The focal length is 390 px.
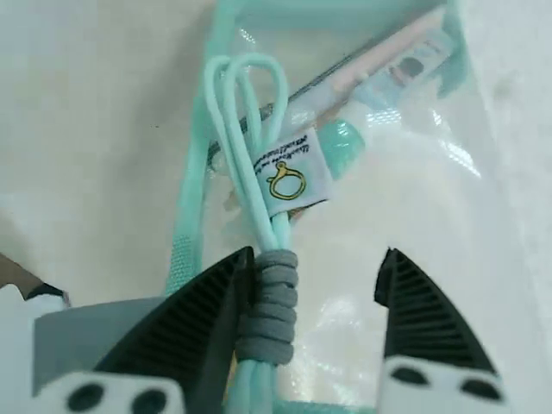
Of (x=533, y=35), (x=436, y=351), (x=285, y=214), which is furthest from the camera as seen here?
(x=533, y=35)

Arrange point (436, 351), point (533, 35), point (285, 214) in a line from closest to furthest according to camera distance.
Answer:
1. point (436, 351)
2. point (285, 214)
3. point (533, 35)

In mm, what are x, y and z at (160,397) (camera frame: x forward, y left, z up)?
(73, 23, -36)

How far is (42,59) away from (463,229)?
269 millimetres

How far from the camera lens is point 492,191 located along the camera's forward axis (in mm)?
231

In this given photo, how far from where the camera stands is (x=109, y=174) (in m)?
0.237

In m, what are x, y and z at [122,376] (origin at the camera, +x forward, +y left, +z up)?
(0.076, 0.031, -0.033)

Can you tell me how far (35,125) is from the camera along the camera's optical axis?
23.2 centimetres

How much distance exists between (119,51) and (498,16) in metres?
0.207

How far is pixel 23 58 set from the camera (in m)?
0.224

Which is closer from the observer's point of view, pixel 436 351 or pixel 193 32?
pixel 436 351

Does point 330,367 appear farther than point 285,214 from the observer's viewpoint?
Yes

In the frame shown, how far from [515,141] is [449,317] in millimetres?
169

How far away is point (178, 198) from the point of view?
0.789ft

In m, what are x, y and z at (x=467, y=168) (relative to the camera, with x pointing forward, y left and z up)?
(0.231, -0.109, 0.023)

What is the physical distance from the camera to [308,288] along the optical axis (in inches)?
10.03

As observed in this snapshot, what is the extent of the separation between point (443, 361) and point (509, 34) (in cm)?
19.7

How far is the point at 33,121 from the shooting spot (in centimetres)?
23.2

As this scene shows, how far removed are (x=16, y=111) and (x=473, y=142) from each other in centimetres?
26.9

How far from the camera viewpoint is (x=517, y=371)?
0.839ft

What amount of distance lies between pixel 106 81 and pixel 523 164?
0.243m

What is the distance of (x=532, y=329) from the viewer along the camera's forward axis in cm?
25.0

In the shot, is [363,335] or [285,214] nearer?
[285,214]
